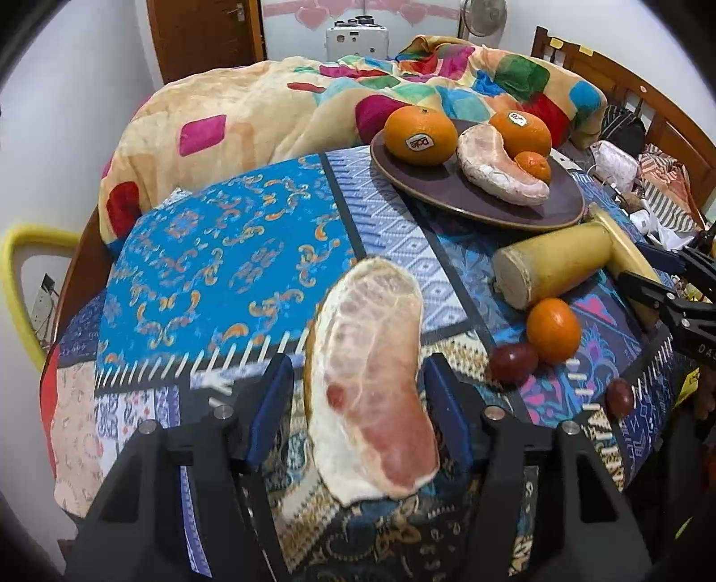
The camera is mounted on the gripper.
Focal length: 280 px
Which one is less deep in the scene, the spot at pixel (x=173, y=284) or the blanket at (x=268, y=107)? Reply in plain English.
The spot at pixel (x=173, y=284), it seems.
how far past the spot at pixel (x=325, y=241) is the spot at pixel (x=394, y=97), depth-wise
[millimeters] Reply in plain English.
That's about 254 millimetres.
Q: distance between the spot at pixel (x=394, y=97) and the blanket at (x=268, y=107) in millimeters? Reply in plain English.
My estimate is 233 millimetres.
